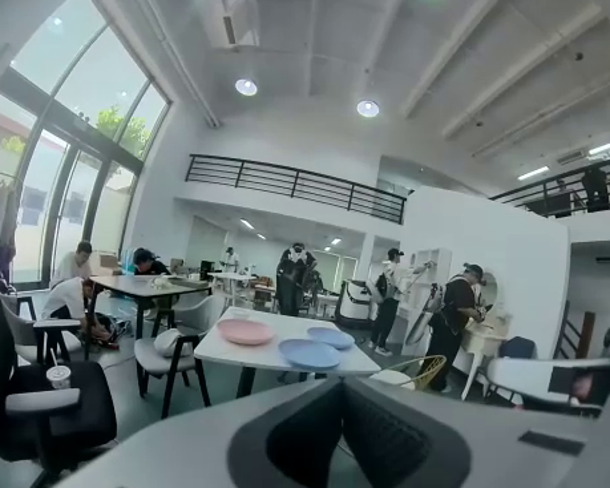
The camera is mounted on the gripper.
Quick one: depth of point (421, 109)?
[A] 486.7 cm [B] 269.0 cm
[A] 486.7 cm
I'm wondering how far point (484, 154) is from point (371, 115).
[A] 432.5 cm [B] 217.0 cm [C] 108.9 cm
[A] 432.5 cm
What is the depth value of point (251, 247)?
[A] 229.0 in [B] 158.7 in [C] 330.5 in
[C] 330.5 in
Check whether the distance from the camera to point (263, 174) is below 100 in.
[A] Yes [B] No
[B] No
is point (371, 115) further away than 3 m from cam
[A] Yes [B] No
[A] Yes
